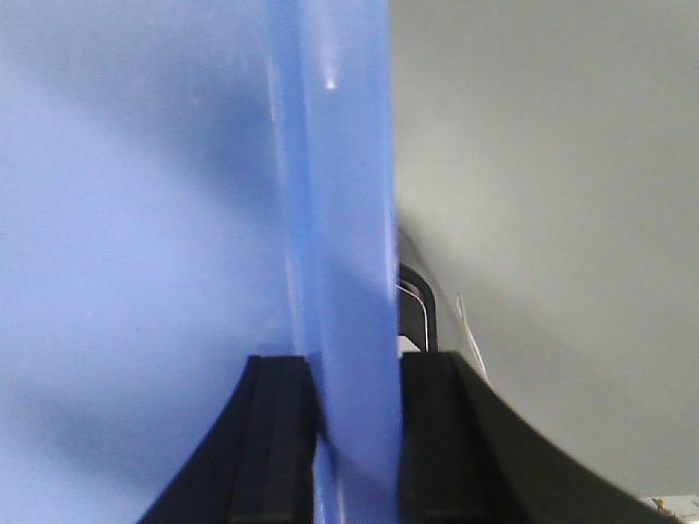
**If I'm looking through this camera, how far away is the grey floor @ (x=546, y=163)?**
That's 92.1 centimeters.

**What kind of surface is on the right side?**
A plain, smooth grey surface.

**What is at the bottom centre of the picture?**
It is a pair of dark gripper fingers.

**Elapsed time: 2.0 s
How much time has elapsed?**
2.0 s

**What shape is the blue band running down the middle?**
A long, nearly straight vertical strip.

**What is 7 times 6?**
7 times 6 is 42.

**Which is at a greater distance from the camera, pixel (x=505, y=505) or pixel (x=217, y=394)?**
Probably pixel (x=217, y=394).

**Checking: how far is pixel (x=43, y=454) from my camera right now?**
About 16.3 centimeters.

